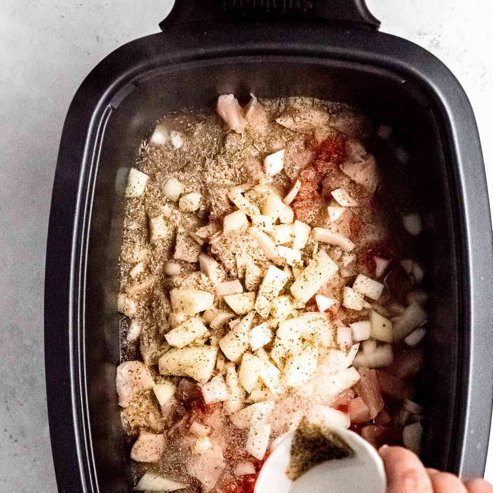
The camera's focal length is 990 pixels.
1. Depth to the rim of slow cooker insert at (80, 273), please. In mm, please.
I'd say 608 mm.
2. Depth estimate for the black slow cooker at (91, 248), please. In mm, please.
The depth is 631 mm.
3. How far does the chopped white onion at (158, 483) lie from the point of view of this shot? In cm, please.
About 68.1 cm.
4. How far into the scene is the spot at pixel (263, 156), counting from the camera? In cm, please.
Depth: 69.7 cm.
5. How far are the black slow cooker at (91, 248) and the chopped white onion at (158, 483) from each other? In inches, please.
6.6 in or so.
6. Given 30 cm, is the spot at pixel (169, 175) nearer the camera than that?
No
